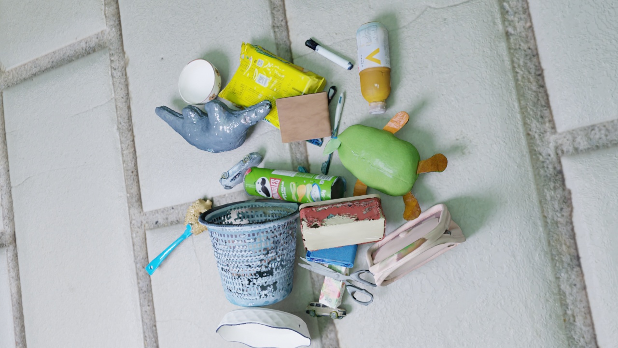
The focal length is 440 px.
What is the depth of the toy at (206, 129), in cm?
105.8
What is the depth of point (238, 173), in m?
1.05
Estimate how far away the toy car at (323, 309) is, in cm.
98.3
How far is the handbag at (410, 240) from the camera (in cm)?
82.8
